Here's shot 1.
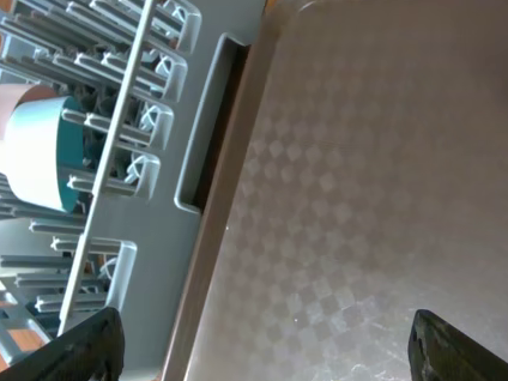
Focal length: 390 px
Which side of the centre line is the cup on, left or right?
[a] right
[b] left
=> b
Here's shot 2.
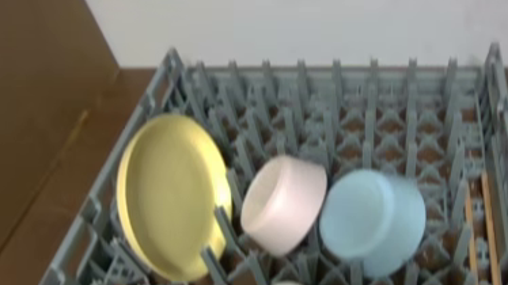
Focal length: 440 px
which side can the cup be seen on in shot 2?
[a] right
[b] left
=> a
